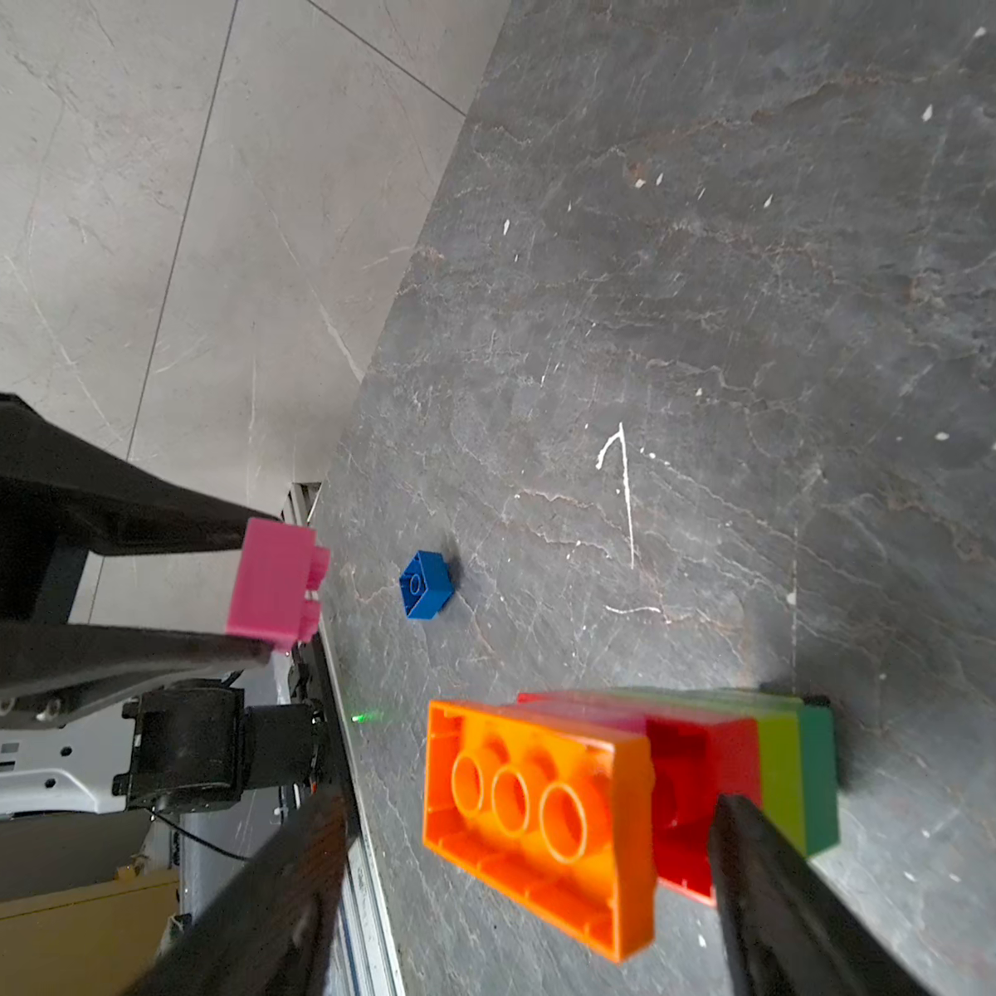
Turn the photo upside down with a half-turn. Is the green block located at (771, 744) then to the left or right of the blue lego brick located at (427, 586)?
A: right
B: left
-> B: left
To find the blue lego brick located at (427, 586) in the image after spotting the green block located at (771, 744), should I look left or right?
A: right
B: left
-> B: left
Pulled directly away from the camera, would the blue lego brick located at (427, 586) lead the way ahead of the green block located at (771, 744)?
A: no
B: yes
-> B: yes
